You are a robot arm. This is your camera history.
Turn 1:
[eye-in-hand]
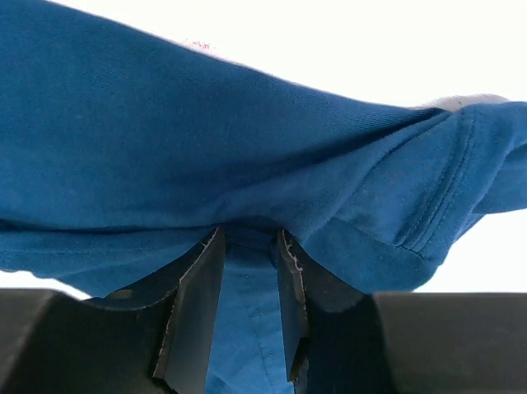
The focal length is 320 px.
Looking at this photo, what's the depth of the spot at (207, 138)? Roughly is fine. 12 centimetres
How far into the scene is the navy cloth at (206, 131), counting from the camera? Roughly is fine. 12 centimetres
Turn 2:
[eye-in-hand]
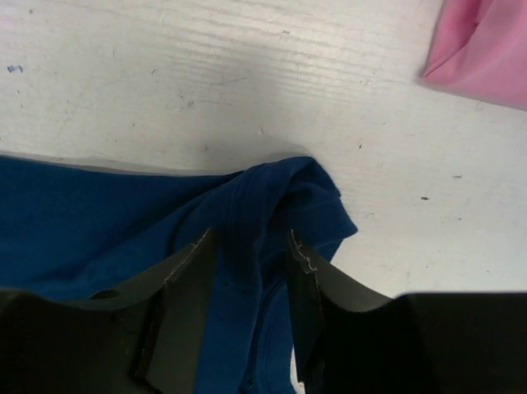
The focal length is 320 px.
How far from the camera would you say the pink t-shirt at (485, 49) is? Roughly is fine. 13 centimetres
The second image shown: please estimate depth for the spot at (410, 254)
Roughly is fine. 20 centimetres
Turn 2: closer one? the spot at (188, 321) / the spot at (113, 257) the spot at (188, 321)
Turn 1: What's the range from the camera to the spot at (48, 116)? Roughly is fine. 12 centimetres
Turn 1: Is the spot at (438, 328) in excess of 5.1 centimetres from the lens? no
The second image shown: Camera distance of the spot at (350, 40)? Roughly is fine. 15 centimetres
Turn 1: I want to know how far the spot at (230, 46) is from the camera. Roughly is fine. 12 centimetres
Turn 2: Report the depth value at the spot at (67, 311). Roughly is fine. 4 centimetres
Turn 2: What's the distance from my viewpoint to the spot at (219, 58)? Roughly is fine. 15 centimetres
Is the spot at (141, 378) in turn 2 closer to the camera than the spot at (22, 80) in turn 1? yes
